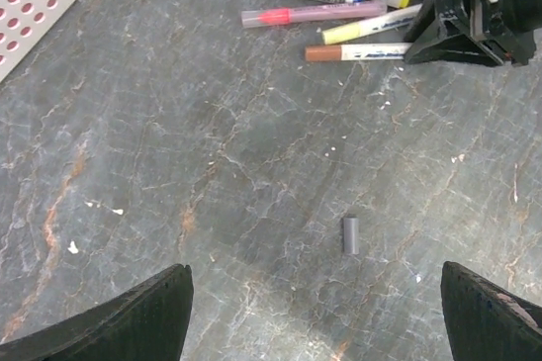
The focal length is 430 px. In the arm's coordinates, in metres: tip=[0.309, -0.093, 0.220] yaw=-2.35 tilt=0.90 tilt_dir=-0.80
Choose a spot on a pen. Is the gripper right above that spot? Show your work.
Pen: pixel (283, 16)
Where the gripper would land: (312, 244)
Error right in the image ≈ -0.021 m
Error up in the image ≈ 0.185 m
Image right, in the arm's axes = (cos(yaw), sin(yaw)) = (cos(-2.35), sin(-2.35)) = (-0.703, -0.711)
Image up, in the arm's axes = (-sin(yaw), cos(yaw)) = (0.711, -0.703)
Move = error right × image right + error up × image up = -0.021 × (-0.703, -0.711) + 0.185 × (0.711, -0.703) = (0.146, -0.115) m
Goal = tip + move = (0.309, -0.093) + (0.146, -0.115) = (0.455, -0.208) m
Distance to move = √(0.146² + (-0.115)²) = 0.186 m
Lined up (within 0.02 m)? 0.186 ≥ 0.02, so no
